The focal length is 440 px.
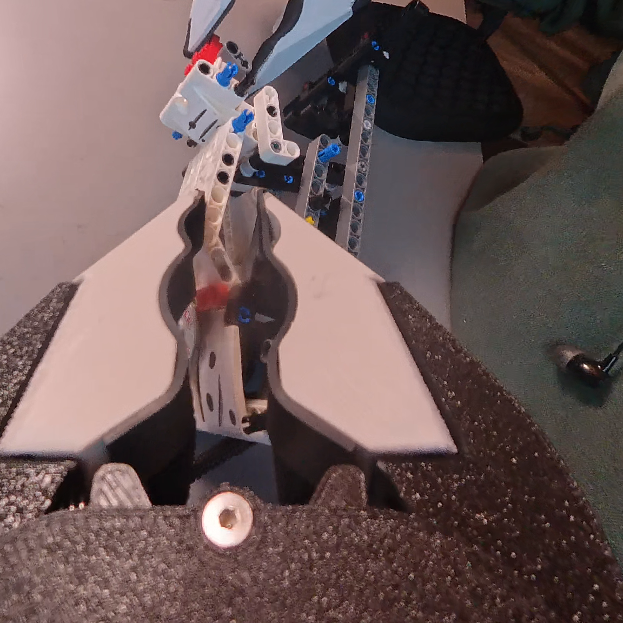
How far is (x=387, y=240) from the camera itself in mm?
282

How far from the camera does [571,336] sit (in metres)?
0.239

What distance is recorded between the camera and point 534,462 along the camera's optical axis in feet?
0.240

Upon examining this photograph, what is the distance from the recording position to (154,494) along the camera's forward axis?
0.552 ft

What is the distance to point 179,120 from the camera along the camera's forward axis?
17.1 cm

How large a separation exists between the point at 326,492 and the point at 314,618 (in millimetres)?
15

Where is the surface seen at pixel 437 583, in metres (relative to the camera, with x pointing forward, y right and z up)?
(0.055, 0.012, -0.028)

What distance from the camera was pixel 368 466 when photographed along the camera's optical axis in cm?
7.0

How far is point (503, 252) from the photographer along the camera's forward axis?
27.9 centimetres

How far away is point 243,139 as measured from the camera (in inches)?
6.30

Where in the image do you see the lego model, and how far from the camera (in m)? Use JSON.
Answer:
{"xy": [226, 152], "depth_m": 0.151}

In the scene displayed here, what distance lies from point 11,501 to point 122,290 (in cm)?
4.4

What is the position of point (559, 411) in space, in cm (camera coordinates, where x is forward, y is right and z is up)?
(23.5, 11.0, -4.1)
